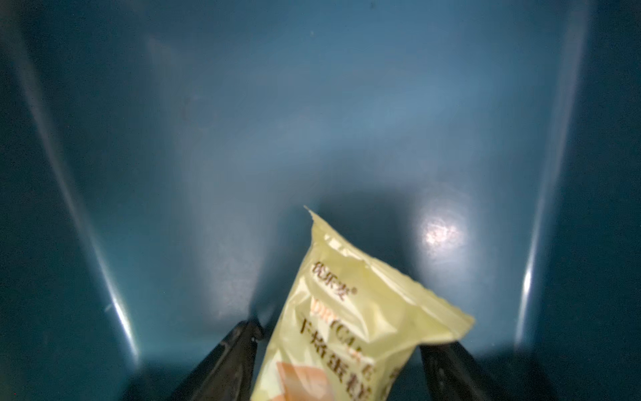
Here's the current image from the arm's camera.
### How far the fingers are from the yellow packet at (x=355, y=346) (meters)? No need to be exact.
around 0.04 meters

